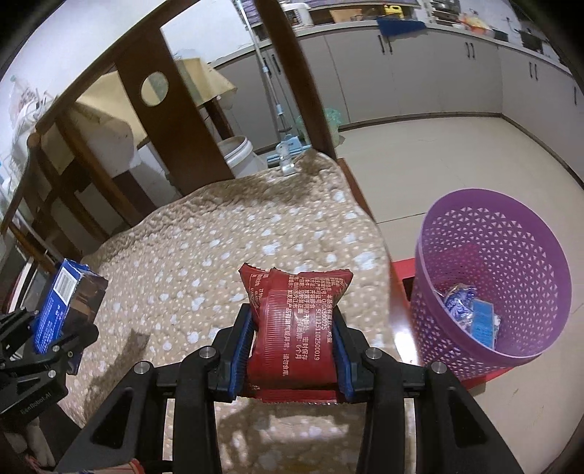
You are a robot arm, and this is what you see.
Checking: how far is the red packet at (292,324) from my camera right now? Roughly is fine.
around 9 cm
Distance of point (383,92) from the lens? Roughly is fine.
around 108 cm
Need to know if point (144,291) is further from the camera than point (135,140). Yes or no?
no
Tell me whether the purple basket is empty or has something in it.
The purple basket has a few packaged items in it, with plenty of room left.
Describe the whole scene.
A black gripper holds a red packet over a speckled countertop, while another gripper at the left edge holds a blue and dark package. A purple perforated basket with a few packaged items sits on the right. Dark wooden chairs stand at the left, and grey cabinets line the back of the room.
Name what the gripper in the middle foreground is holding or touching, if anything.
A shiny red packet
